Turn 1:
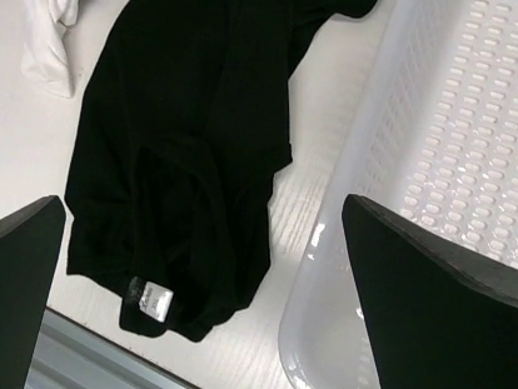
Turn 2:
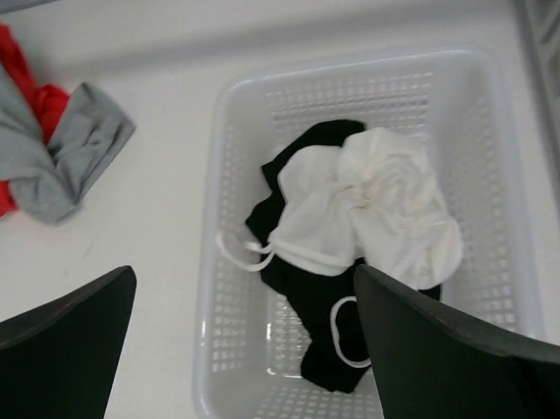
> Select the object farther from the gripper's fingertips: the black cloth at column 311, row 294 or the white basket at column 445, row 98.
white basket
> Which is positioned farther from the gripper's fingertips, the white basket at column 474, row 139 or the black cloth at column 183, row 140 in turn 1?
white basket
